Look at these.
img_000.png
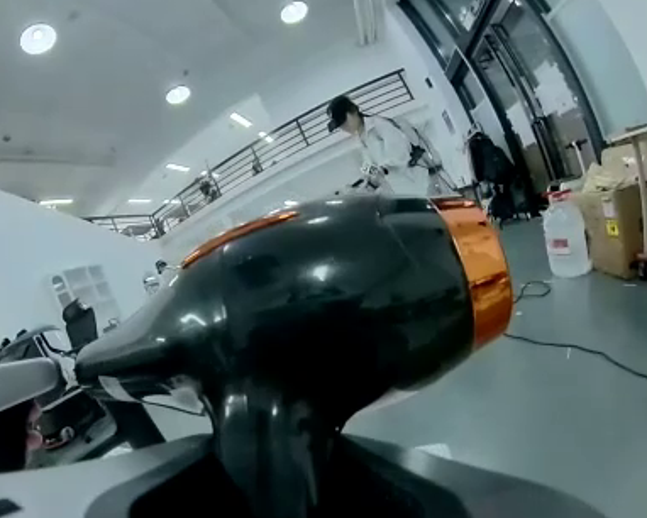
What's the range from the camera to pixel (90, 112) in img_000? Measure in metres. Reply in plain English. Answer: The camera is separated from pixel (90, 112) in img_000 by 3.79 metres.
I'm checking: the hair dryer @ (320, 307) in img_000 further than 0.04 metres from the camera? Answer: yes
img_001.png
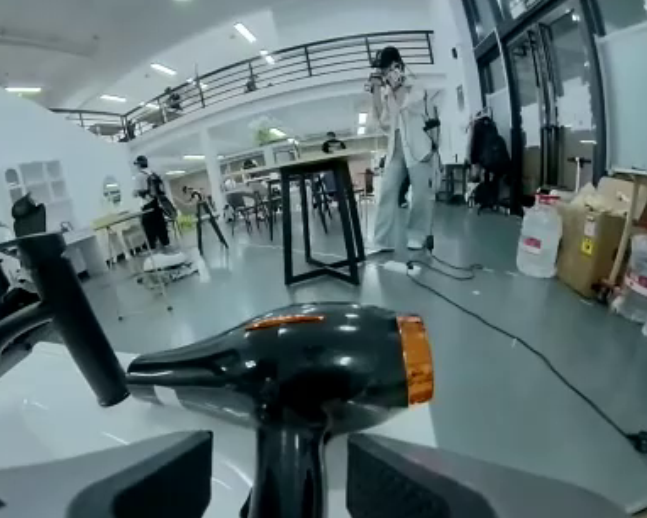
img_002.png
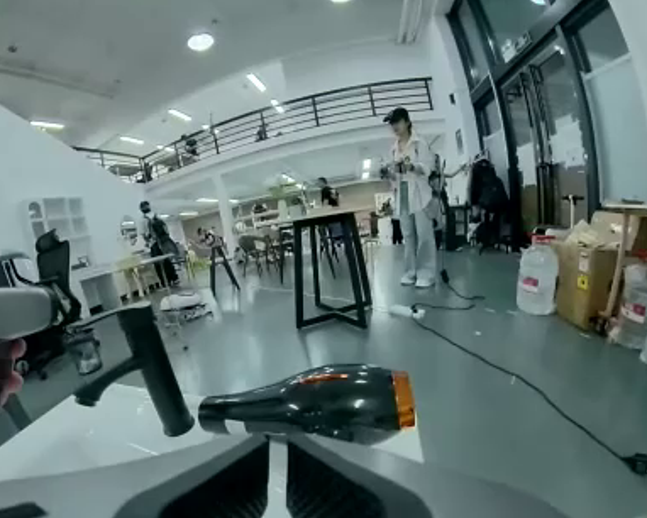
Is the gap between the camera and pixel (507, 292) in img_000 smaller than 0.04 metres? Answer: no
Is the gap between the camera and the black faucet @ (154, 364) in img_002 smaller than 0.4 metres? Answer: yes
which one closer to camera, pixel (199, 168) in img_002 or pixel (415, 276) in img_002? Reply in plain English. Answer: Between pixel (199, 168) in img_002 and pixel (415, 276) in img_002, the one that comes first in depth is pixel (415, 276) in img_002.
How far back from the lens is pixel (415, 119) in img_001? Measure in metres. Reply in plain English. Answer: Along the camera's viewing axis, pixel (415, 119) in img_001 is 1.79 metres out.
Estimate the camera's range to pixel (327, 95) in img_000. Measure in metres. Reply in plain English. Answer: Measured from the camera, pixel (327, 95) in img_000 is 5.51 metres away.
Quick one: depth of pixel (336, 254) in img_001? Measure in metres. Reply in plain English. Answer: Pixel (336, 254) in img_001 lies at roughly 2.18 metres from the camera.
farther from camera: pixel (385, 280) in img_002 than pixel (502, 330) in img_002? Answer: yes
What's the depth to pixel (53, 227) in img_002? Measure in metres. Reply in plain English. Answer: The camera is separated from pixel (53, 227) in img_002 by 2.29 metres.
